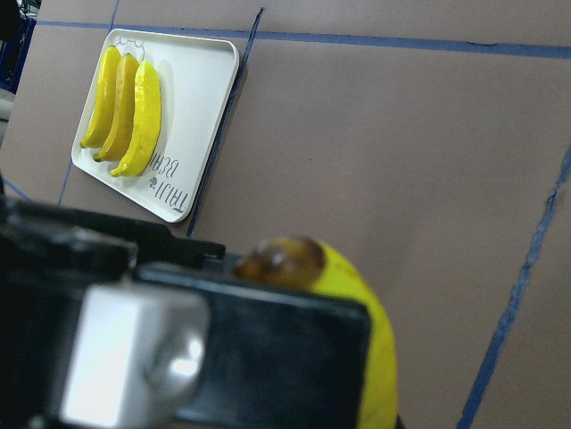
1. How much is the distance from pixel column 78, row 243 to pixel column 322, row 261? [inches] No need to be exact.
2 in.
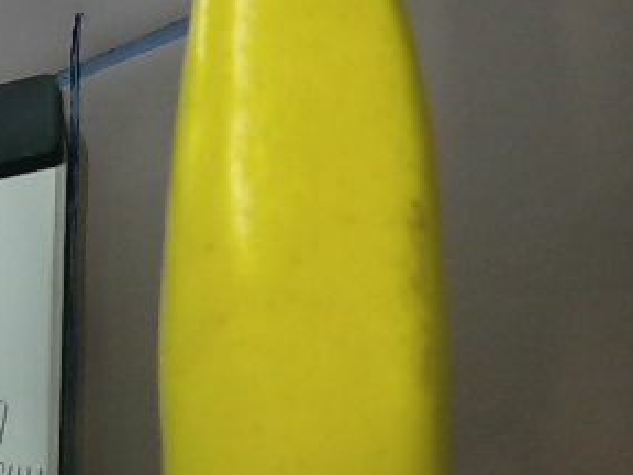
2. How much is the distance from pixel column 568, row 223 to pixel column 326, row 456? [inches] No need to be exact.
11 in.
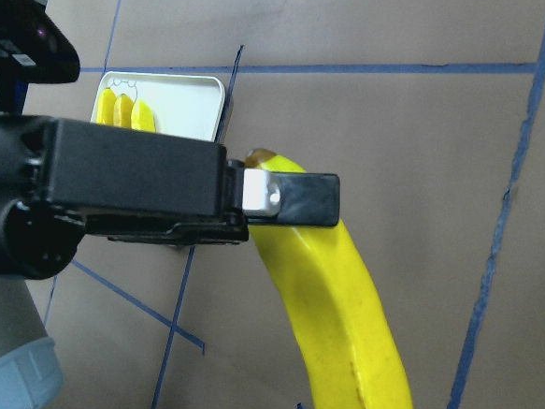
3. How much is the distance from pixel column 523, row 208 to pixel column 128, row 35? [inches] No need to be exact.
30 in.
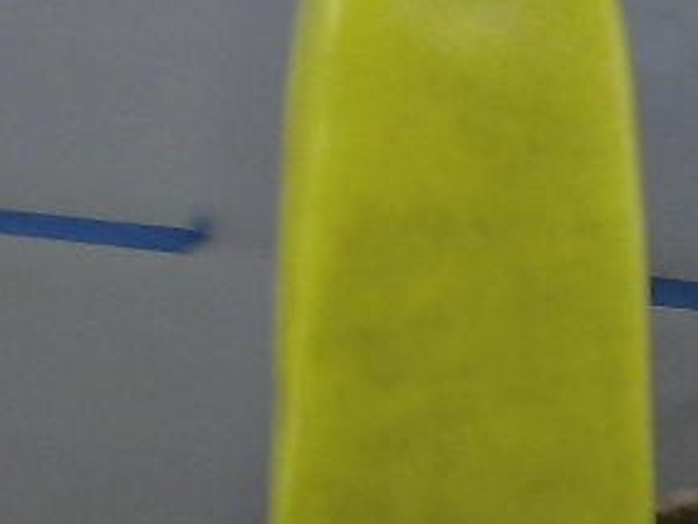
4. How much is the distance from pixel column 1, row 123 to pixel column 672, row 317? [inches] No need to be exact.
11 in.
